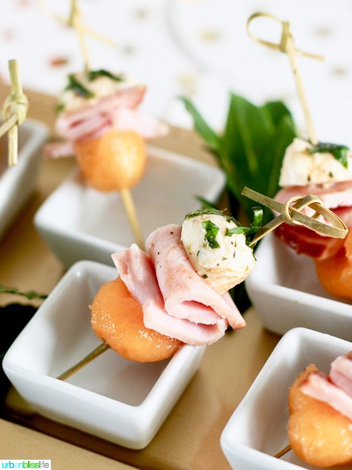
To pick up the appetizer skewer at x=186, y=281, how wide is it across? Report lengths in centimetres.
Answer:
3.5 cm
longest dimension the cantaloupe ball at x=128, y=325
Report lengths in centimetres.
Answer:
2.7 cm
Give the depth of the cantaloupe ball at x=128, y=325 relative to the camera. Report lengths in centimetres.
Answer:
28.4 cm
From the wooden toothpick at x=293, y=62, how far is the appetizer skewer at x=186, y=281? Report lengths in centimetres.
Answer:
8.6 cm
